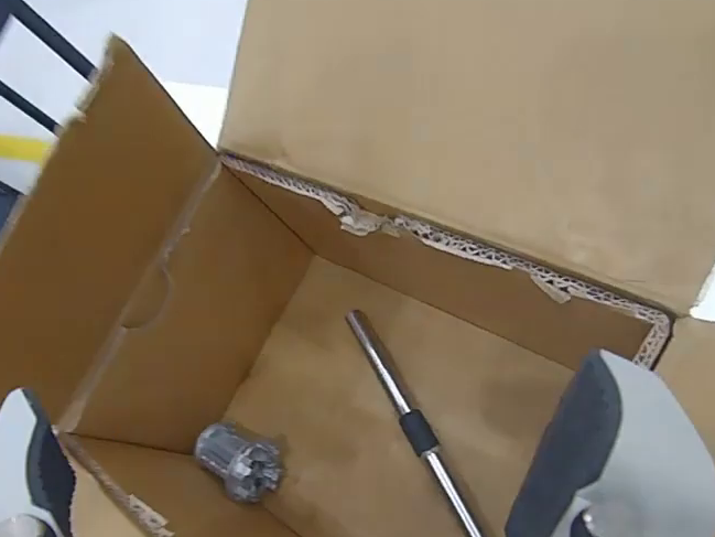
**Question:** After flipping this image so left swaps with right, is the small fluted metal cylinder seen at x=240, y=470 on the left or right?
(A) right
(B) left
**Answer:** A

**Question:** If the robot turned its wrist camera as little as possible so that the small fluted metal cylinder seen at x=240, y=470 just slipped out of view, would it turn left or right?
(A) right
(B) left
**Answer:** A

